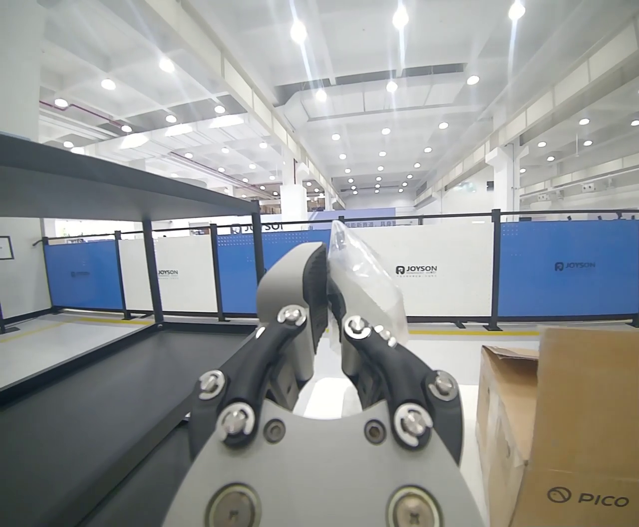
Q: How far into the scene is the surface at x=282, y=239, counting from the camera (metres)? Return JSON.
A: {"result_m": 2.561}
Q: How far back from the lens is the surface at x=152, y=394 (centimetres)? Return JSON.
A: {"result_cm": 38.2}
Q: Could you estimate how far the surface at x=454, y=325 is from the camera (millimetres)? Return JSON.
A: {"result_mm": 2404}
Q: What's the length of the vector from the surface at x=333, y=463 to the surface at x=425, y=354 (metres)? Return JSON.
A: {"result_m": 2.102}
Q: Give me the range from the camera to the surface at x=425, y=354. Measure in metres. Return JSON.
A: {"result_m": 1.877}
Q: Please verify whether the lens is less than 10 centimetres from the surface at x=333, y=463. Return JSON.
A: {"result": true}
